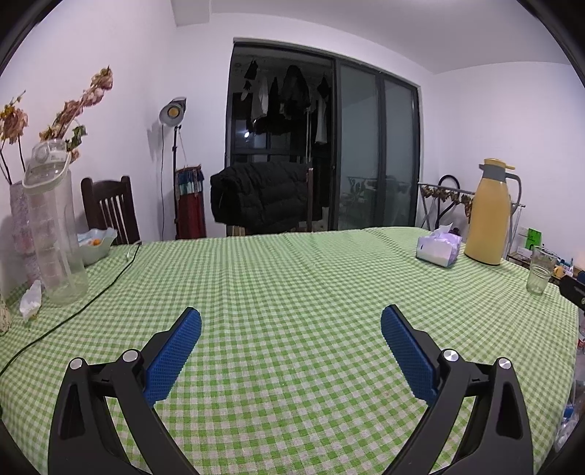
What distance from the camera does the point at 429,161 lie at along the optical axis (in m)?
2.361

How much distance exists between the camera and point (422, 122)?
2.175 metres

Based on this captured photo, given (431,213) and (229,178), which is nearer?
(229,178)

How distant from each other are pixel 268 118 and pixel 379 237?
3.034 meters

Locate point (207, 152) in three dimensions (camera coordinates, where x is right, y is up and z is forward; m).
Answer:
(-0.657, 0.744, 1.605)

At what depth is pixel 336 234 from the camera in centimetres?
72.3

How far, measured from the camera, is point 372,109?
2.031m

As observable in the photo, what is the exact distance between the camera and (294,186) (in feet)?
3.637

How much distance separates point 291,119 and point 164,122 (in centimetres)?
220.9

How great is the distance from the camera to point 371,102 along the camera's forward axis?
2.000 metres

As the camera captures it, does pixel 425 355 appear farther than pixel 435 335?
No

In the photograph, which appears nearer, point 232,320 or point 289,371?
point 289,371

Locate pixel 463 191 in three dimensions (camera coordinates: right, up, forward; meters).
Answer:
(1.754, 0.550, 1.723)

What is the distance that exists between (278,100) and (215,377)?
3091 millimetres

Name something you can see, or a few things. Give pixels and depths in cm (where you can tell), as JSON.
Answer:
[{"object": "green checked tablecloth", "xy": [293, 278], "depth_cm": 41.5}, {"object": "bowl", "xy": [96, 246], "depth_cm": 40.4}, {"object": "crumpled white tissue", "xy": [31, 300]}, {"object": "black cable", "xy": [92, 300]}, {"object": "clear water bottle", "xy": [55, 226]}]

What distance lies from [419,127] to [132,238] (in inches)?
122.63

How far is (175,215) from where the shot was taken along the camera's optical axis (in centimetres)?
157.6

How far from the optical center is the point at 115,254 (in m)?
0.474
